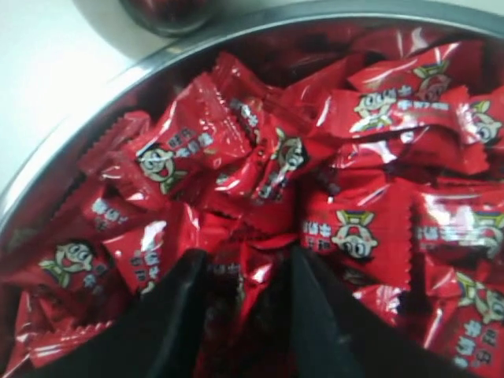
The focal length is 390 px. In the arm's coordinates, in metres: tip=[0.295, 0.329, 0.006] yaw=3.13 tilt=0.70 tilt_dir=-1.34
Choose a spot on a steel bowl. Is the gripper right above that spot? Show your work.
Steel bowl: at (260, 37)
Where the gripper would land: (248, 274)
Offset right in the image ≈ 0.004 m
Offset up in the image ≈ 0.081 m
Image right, in the arm's axes = (cos(yaw), sin(yaw)) = (cos(3.13), sin(3.13)) = (-1.000, 0.012)
Image up, in the arm's axes = (-sin(yaw), cos(yaw)) = (-0.012, -1.000)
Move = offset right · image right + offset up · image up = 0.004 · (-1.000, 0.012) + 0.081 · (-0.012, -1.000) = (-0.005, -0.081) m
Goal = tip + move = (0.295, 0.329) + (-0.005, -0.081) = (0.290, 0.248) m
Distance to move = √((-0.005)² + (-0.081)²) = 0.081 m
Lined up (within 0.02 m)? 0.081 ≥ 0.02, so no
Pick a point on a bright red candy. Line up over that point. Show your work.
Bright red candy: at (422, 76)
Where the gripper would land: (248, 274)
Offset right in the image ≈ 0.056 m
Offset up in the image ≈ 0.062 m
Image right, in the arm's axes = (cos(yaw), sin(yaw)) = (cos(3.13), sin(3.13)) = (-1.000, 0.012)
Image up, in the arm's axes = (-sin(yaw), cos(yaw)) = (-0.012, -1.000)
Move = offset right · image right + offset up · image up = 0.056 · (-1.000, 0.012) + 0.062 · (-0.012, -1.000) = (-0.057, -0.061) m
Goal = tip + move = (0.295, 0.329) + (-0.057, -0.061) = (0.238, 0.268) m
Distance to move = √((-0.057)² + (-0.061)²) = 0.083 m
Lined up before moving (within 0.02 m)? 0.083 ≥ 0.02, so no
